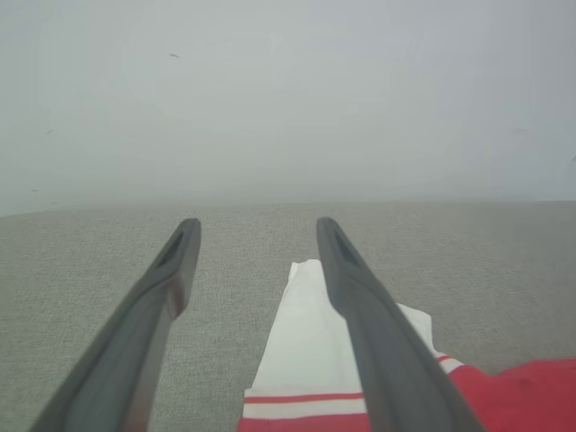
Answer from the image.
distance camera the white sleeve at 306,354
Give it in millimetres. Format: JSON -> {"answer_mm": 242}
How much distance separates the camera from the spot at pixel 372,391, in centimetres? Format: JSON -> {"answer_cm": 6.4}
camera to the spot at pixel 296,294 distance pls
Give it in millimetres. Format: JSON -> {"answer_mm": 287}
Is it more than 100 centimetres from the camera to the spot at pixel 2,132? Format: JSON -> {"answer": false}
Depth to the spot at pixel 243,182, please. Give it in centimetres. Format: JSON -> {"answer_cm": 55.3}
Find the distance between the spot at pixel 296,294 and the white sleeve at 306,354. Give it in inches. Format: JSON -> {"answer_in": 2.3}
